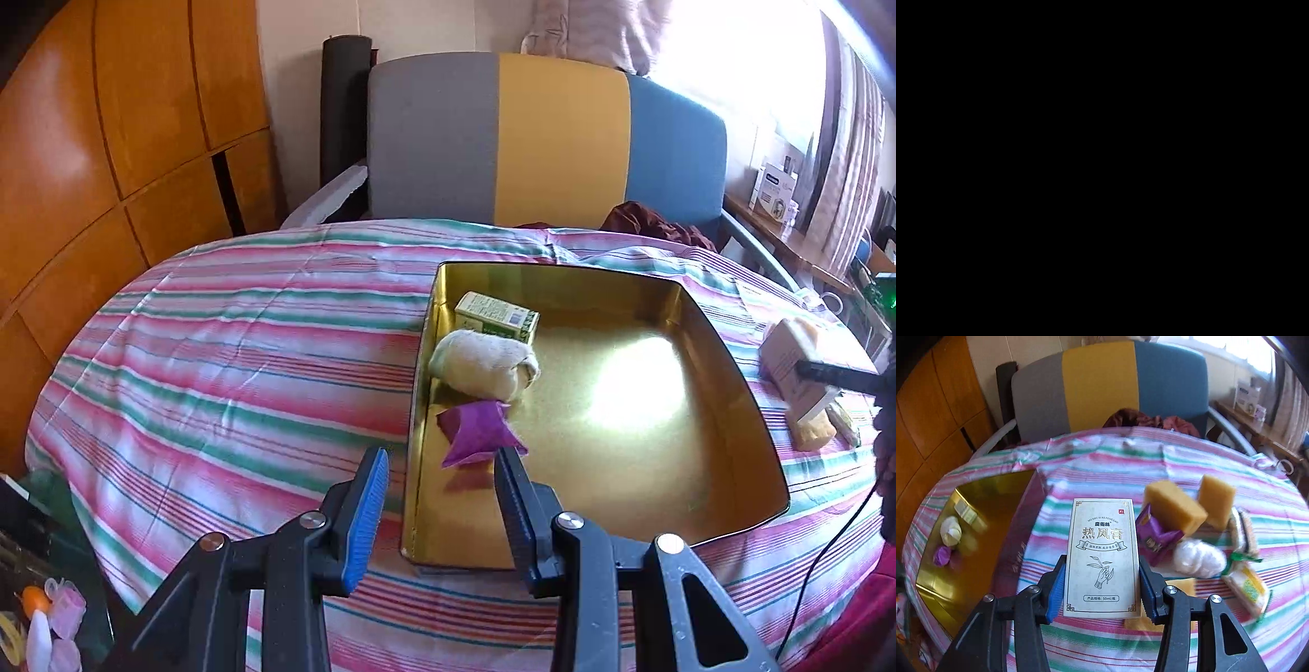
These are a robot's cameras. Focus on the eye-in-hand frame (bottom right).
shallower of the tray located at [981, 501] and the spot at [1009, 586]:
the spot at [1009, 586]
the purple packet located at [1154, 535] observed depth:
0.165 meters
the spot at [1163, 444] vs the white plastic wad located at [1198, 558] closest:
the white plastic wad located at [1198, 558]
distance from camera to the spot at [1060, 466]:
0.292 meters
depth at the spot at [1051, 405]:
0.690 meters
estimated 3D distance, the tray located at [981, 501] to the white plastic wad located at [1198, 558]:
0.416 meters
estimated depth of the spot at [1219, 530]:
0.193 meters
shallower of the spot at [1039, 546] and the spot at [1214, 485]:
the spot at [1214, 485]
